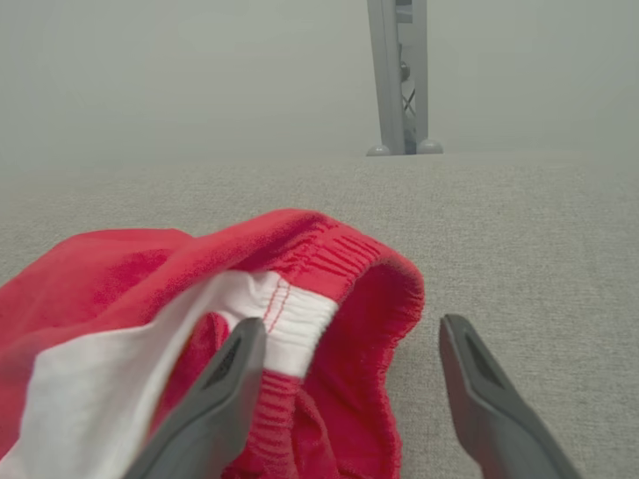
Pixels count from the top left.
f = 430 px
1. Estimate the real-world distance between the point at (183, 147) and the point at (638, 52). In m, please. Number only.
0.652
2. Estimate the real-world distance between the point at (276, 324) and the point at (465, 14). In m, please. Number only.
0.571
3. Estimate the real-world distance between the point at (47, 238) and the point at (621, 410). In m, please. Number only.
0.378
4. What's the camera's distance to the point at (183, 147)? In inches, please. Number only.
29.1
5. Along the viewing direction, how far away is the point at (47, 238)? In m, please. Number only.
0.339
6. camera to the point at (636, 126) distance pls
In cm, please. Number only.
56.9
